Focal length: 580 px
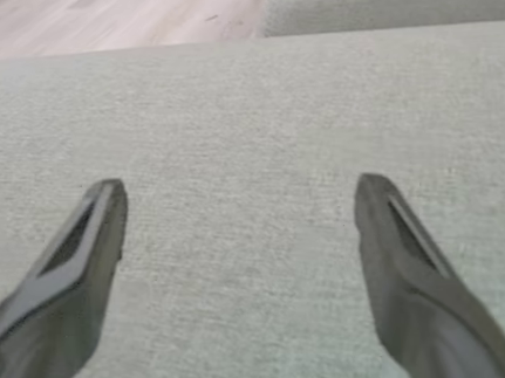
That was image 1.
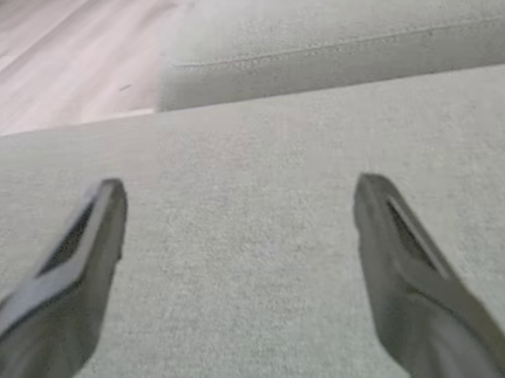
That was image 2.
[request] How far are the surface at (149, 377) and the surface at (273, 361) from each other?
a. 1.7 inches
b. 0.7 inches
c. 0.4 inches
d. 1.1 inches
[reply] a
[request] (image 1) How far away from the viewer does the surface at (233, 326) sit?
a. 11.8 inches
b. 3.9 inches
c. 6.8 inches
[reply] c
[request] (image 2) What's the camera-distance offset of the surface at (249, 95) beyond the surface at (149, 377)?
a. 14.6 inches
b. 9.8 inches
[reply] a
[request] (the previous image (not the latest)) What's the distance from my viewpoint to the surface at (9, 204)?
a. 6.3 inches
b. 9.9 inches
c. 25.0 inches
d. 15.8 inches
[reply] b
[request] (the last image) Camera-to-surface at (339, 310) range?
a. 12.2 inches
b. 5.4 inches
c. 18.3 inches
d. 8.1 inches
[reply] d
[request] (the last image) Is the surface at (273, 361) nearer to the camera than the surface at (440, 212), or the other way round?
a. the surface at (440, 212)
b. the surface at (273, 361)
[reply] b
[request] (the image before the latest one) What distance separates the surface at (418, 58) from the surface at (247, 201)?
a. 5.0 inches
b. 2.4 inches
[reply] a
